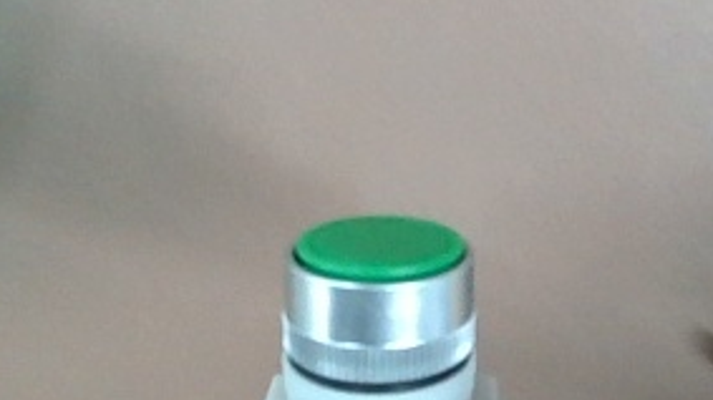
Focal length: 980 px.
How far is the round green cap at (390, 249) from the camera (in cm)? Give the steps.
Real span ≈ 2.4 cm
Endpoints: (296, 249), (467, 249)
Span in pixels = 467 − 296 = 171 px
Depth = focal length × real span / span in pixels = 980 × 2.4 / 171 = 13.8 cm
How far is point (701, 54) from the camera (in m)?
0.313
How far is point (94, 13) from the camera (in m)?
0.310
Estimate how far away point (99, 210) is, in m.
0.322
